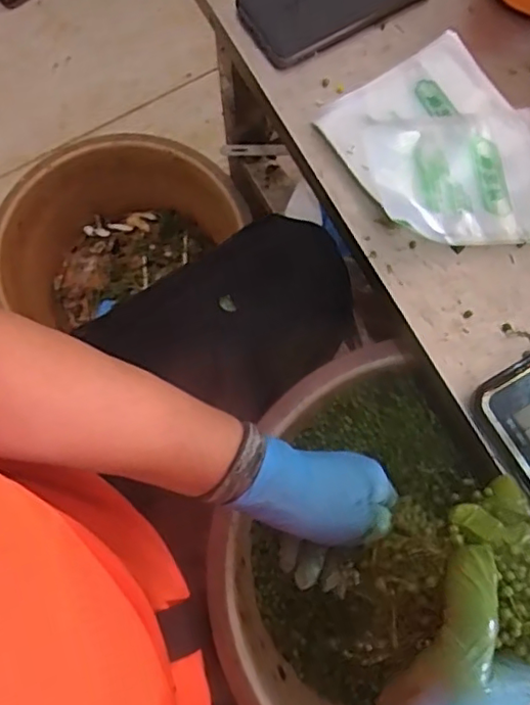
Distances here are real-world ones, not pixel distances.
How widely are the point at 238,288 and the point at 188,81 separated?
0.741 metres

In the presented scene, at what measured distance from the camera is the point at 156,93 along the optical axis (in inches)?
41.79

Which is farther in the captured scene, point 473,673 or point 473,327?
point 473,327

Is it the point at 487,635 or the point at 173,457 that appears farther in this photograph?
the point at 173,457

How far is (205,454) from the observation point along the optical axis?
356 mm

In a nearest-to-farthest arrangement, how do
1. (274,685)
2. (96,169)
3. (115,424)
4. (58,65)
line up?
1. (115,424)
2. (274,685)
3. (96,169)
4. (58,65)

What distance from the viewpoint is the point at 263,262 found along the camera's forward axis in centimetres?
47.6

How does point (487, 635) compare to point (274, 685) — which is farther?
point (274, 685)

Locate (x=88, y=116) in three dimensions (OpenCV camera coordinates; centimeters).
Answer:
(-29.8, -39.8, 104.9)

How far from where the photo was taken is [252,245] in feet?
1.592

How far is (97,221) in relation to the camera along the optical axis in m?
0.952

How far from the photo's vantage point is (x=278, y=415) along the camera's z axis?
1.659ft

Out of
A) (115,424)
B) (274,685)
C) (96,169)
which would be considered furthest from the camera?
(96,169)

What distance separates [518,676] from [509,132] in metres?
0.388

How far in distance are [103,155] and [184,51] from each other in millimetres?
346

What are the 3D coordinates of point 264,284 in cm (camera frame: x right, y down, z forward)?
(0.0, -5.2, 47.5)

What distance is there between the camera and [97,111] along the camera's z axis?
104.9 cm

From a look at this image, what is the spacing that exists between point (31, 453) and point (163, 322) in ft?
0.518

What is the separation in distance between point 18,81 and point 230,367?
84.8 centimetres

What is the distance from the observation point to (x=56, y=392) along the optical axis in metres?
0.331

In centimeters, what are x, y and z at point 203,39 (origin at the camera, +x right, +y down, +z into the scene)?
(-10.7, -54.1, 106.8)

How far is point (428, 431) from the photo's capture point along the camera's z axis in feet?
1.698

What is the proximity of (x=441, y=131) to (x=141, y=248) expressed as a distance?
1.885 feet
